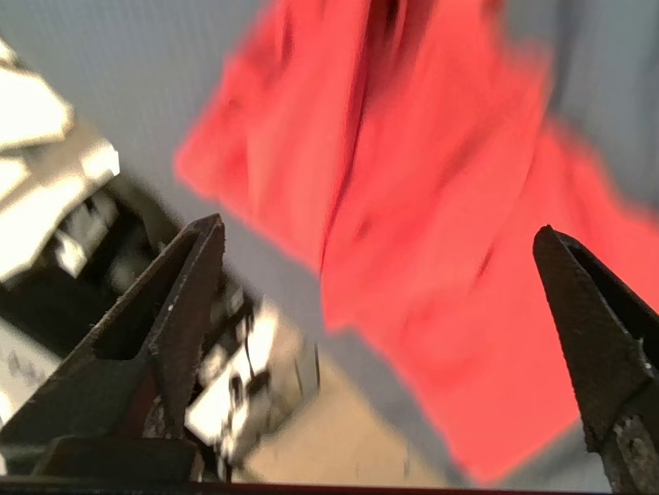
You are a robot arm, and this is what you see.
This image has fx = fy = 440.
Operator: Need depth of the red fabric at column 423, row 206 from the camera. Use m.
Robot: about 0.231 m
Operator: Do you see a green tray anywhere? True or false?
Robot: false
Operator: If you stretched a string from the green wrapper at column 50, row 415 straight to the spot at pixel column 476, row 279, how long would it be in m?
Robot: no green wrapper in this image
